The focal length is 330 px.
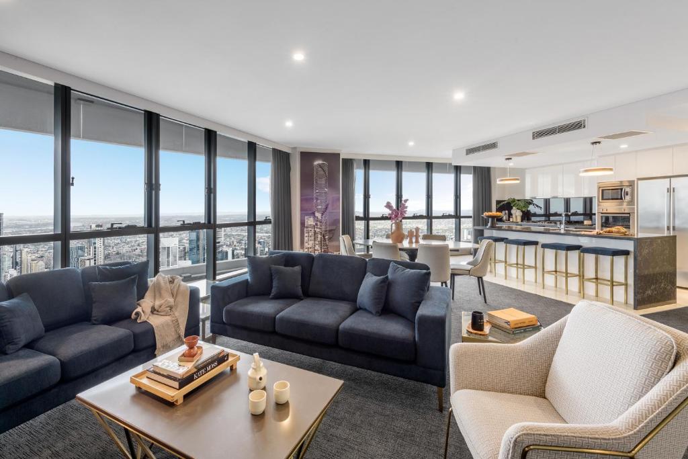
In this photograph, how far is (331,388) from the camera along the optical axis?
1724mm

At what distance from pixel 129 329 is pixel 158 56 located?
2276mm

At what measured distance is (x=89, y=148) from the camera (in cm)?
351

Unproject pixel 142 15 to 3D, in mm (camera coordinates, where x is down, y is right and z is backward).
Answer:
(-1449, -1365, -2199)

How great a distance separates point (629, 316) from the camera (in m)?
1.37

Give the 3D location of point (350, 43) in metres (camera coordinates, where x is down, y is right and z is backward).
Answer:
(-1.48, 0.05, -2.58)

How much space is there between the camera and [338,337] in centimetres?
252

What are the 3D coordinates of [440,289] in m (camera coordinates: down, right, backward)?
(0.54, 0.86, -2.91)

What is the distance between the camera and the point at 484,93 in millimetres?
3670

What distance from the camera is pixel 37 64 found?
293 centimetres

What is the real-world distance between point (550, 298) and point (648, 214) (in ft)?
8.52

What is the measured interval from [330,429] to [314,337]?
2.43ft

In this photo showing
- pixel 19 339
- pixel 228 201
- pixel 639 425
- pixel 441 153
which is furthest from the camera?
pixel 441 153

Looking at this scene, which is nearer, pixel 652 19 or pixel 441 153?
pixel 652 19

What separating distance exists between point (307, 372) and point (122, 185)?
337 cm

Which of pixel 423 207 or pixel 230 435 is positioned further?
pixel 423 207

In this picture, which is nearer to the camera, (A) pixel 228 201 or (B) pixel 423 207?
(A) pixel 228 201

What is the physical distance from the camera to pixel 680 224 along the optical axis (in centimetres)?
520

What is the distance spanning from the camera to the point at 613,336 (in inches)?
53.1

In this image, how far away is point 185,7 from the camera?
6.97 ft

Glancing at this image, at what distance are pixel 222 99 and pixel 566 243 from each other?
18.5 ft

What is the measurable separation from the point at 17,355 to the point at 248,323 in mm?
1454

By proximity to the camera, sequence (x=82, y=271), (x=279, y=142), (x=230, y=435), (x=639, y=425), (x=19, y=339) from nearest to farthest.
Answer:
(x=639, y=425)
(x=230, y=435)
(x=19, y=339)
(x=82, y=271)
(x=279, y=142)
